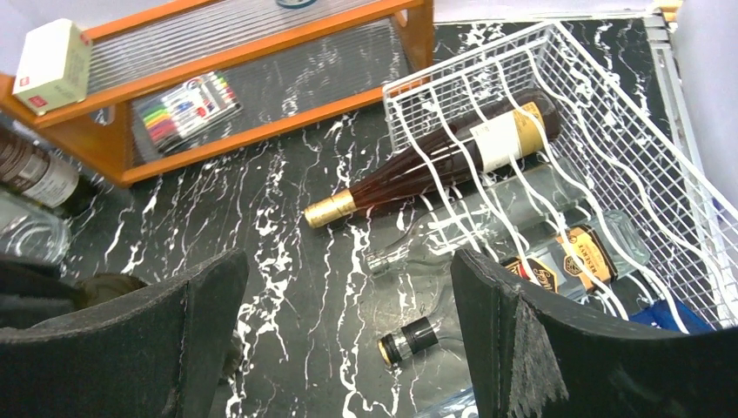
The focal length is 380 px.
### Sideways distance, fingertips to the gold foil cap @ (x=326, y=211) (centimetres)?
For the gold foil cap @ (x=326, y=211): 4.1 cm left.

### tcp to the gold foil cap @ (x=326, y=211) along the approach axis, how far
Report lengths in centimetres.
21.5 cm from the fingertips.

